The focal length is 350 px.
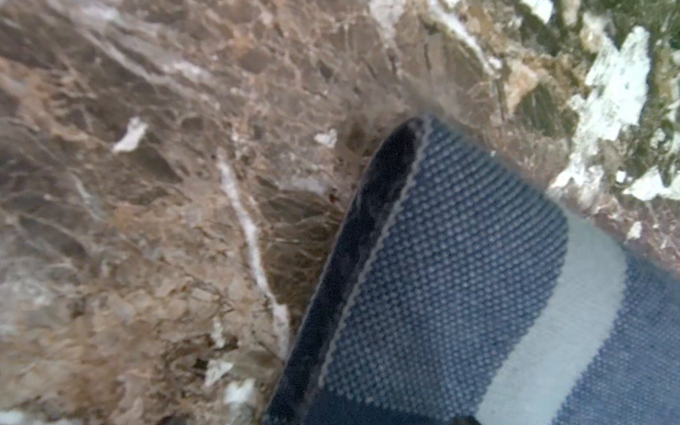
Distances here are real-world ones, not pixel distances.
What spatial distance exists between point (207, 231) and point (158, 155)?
0.066 ft

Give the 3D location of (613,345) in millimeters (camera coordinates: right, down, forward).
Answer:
(89, 41, 118)

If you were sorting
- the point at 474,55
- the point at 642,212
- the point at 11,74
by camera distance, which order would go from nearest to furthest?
1. the point at 11,74
2. the point at 474,55
3. the point at 642,212

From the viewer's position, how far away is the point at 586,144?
0.13 meters

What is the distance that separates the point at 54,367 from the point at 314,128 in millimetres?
83

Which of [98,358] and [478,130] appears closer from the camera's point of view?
[98,358]

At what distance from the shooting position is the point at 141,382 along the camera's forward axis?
0.08m

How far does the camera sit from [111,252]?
77mm

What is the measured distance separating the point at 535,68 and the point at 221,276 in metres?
0.11

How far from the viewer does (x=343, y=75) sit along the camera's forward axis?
0.308 ft

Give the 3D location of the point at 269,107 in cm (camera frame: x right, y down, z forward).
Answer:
(-1.8, -2.4, 8.7)

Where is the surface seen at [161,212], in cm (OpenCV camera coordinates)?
(-4.3, 0.0, 8.1)

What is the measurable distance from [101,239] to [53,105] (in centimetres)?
2.8

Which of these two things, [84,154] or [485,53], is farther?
[485,53]

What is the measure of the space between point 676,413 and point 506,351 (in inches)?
4.08

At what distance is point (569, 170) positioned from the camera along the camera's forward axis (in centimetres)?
13.2

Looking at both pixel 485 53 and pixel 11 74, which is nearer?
pixel 11 74

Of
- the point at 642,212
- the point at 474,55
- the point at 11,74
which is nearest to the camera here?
the point at 11,74

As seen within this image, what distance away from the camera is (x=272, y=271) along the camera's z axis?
0.09 meters

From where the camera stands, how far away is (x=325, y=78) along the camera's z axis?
0.09m

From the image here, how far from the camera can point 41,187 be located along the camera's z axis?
71 mm

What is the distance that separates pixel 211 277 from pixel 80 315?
0.099 feet

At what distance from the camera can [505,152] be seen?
11.9 cm
